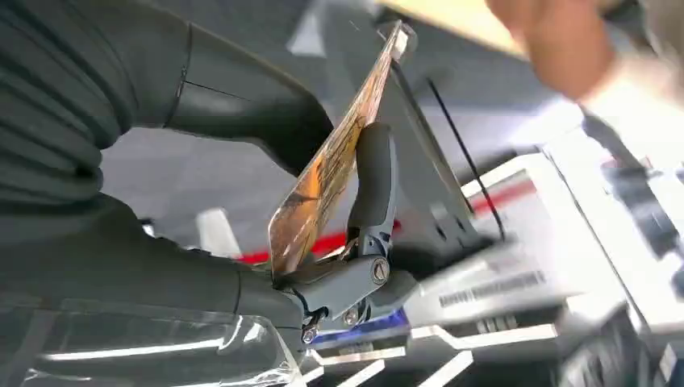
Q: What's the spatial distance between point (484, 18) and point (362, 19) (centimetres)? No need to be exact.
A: 91 cm.
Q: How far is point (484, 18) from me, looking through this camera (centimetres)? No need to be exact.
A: 41 cm.
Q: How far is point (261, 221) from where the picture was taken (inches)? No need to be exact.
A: 128 in.
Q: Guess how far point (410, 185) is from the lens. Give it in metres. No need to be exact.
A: 1.09 m.
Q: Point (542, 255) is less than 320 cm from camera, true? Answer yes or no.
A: No.
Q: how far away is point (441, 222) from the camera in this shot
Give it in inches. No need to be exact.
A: 42 in.
